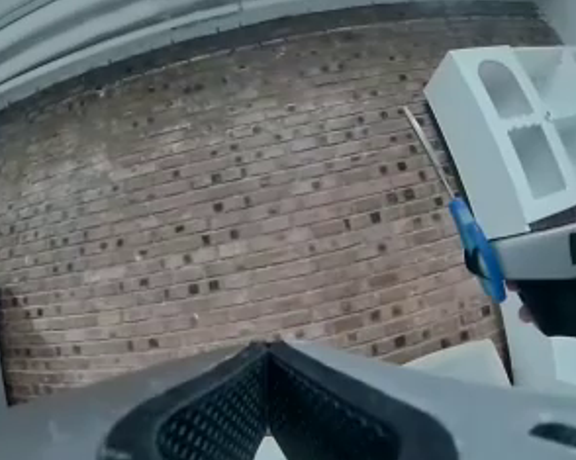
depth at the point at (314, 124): 120.7 centimetres.
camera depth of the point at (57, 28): 94.1 centimetres.
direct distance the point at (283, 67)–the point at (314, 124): 34.0 centimetres.
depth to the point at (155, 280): 108.9 centimetres.
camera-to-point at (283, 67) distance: 125.8 centimetres.
